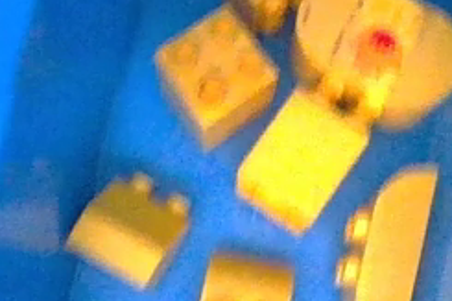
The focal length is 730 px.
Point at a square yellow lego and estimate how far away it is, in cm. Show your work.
Location: (303, 156)
Edge pixels: (265, 133), (338, 185)
Apparent size = √((338 − 265)² + (185 − 133)²) = 90 px
Physical size ≈ 3.1 cm
Distance from the camera = focal length × physical size / apparent size = 730 × 3.1 / 90 = 25.1 cm
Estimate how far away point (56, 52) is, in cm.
20.2
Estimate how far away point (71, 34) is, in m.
0.212
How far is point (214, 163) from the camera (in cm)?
28.4
